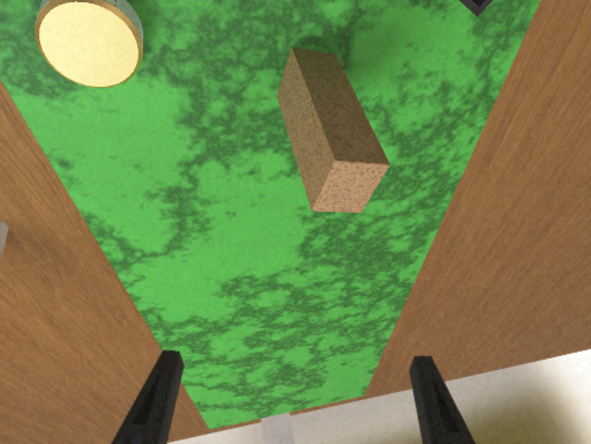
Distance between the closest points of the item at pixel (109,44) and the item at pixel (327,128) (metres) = 0.145 m
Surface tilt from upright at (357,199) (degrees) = 90 deg
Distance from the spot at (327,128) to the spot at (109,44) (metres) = 0.203 m
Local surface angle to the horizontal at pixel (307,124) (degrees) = 90 deg
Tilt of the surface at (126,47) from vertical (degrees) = 90 deg
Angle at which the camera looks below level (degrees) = 37 deg
